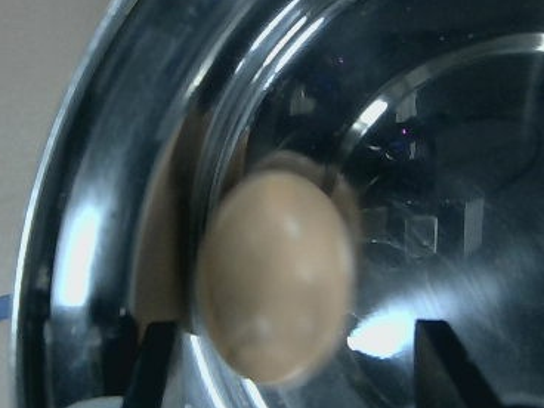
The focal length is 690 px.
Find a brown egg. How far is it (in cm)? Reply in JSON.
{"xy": [274, 257], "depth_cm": 17.9}
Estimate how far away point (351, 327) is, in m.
0.208
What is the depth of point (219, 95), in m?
0.166
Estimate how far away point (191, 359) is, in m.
0.178
